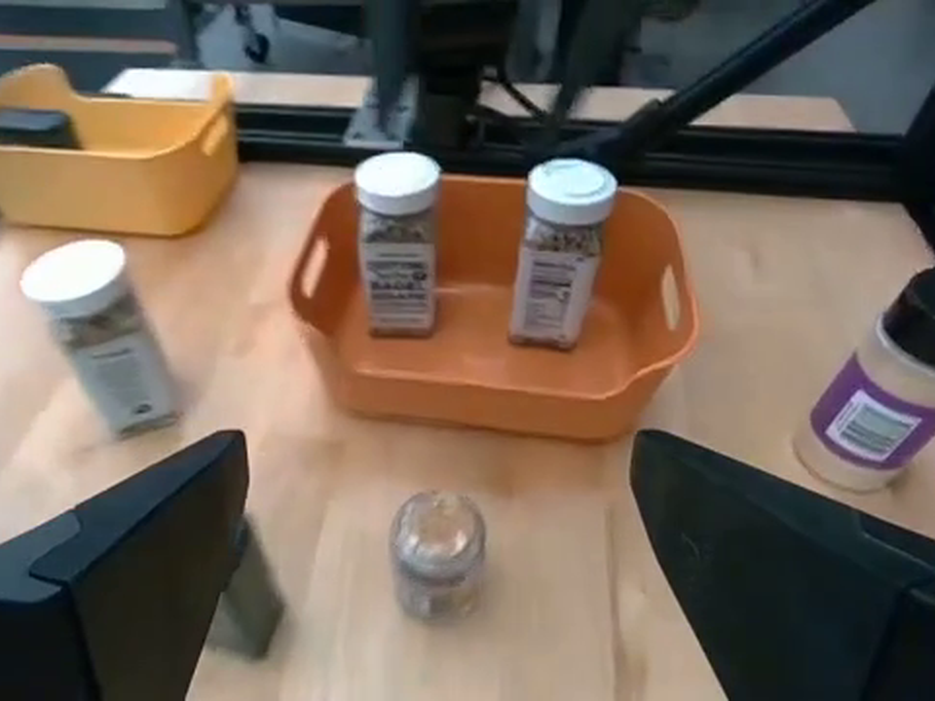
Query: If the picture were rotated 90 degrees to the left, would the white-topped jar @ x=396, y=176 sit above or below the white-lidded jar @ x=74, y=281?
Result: above
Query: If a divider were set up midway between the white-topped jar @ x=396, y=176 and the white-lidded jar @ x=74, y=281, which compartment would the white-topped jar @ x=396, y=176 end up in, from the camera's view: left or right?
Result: right
